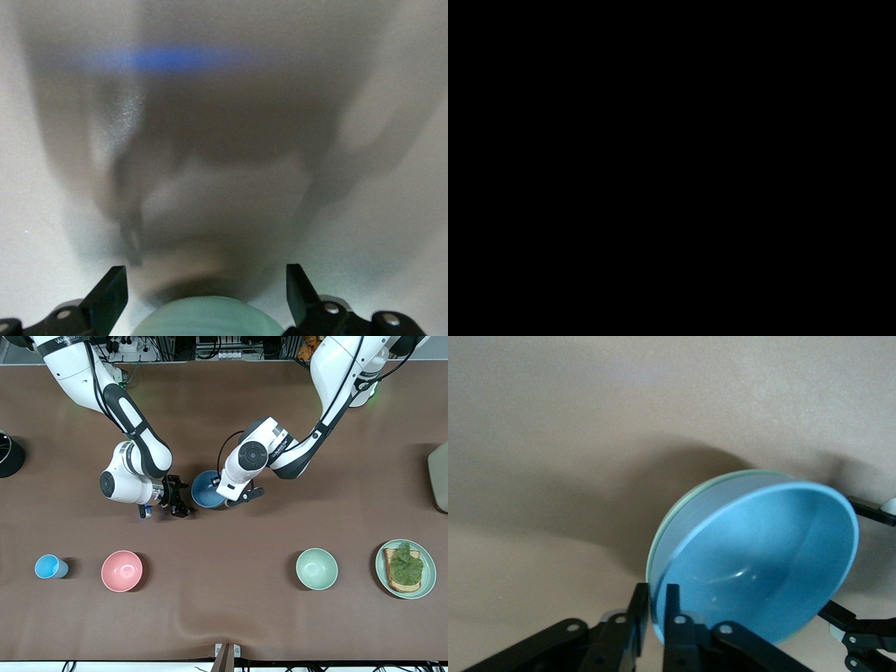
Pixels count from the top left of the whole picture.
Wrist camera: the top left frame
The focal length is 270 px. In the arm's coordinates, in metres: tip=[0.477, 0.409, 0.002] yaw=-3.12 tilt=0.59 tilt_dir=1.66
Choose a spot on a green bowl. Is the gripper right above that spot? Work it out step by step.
Green bowl: pixel (204, 321)
Spot straight below the gripper: (208, 267)
Gap right in the image ≈ -0.002 m
Gap up in the image ≈ -0.004 m
Image right, in the arm's axes = (cos(yaw), sin(yaw)) = (cos(-3.12), sin(-3.12)) = (-1.000, -0.022)
Image up, in the arm's axes = (-sin(yaw), cos(yaw)) = (0.022, -1.000)
Move = gap right × image right + gap up × image up = -0.002 × (-1.000, -0.022) + (-0.004) × (0.022, -1.000) = (0.002, 0.004) m
Target = tip + move = (0.477, 0.409) + (0.002, 0.004) = (0.479, 0.413) m
Length of the move = √(0.002² + 0.004²) = 0.004 m
Lined up (within 0.02 m)? 0.004 < 0.02, so yes
